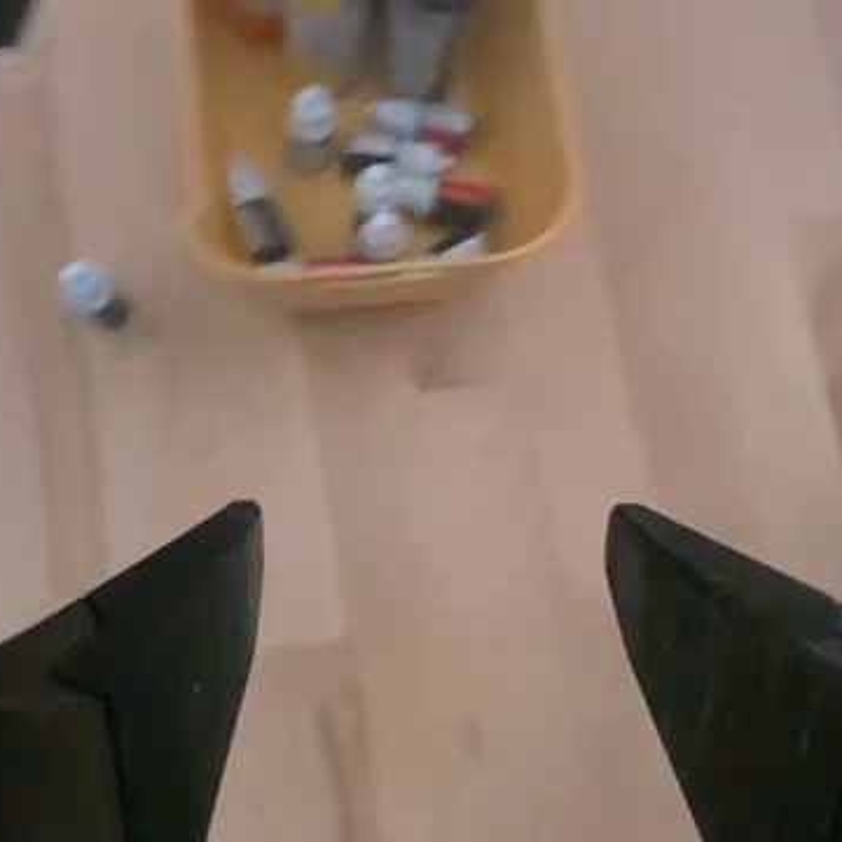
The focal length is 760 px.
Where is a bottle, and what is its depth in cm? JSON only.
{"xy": [312, 150], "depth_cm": 33.8}
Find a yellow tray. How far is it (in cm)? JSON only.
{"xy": [244, 78], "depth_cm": 35.3}
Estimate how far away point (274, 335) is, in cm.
33.8
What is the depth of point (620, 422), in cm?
34.0
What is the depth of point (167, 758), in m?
0.070
